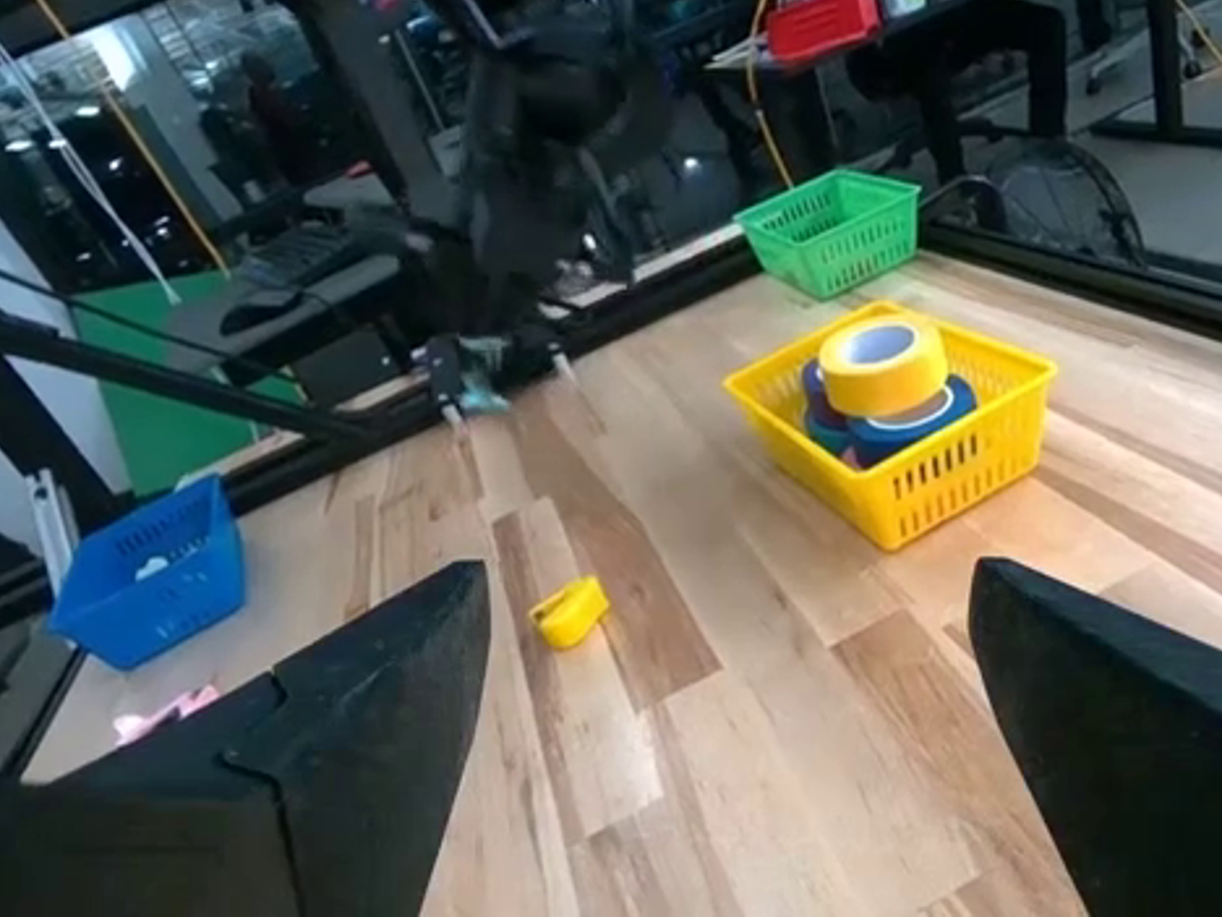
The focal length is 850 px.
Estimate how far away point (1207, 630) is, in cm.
30.6
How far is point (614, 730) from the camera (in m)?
0.371
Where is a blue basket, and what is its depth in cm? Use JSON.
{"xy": [129, 617], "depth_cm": 56.8}
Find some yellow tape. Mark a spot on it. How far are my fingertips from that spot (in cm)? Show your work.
Where the fingertips would meet: at (742, 592), depth: about 10.9 cm
Yellow tape: at (883, 353), depth: about 42.8 cm
Ahead = object depth - fingertip depth = 42.8 - 10.9 = 31.9 cm
Right of the fingertips: about 10.2 cm
Down from the fingertips: about -6.6 cm
Total distance = sqrt(ahead^2 + right^2 + down^2) = sqrt(31.9^2 + 10.2^2 + (-6.6)^2) = 34.1 cm
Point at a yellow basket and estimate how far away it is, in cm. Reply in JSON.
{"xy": [946, 474], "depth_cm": 38.6}
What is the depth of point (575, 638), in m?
0.430
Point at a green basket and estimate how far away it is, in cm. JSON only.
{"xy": [831, 233], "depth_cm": 66.2}
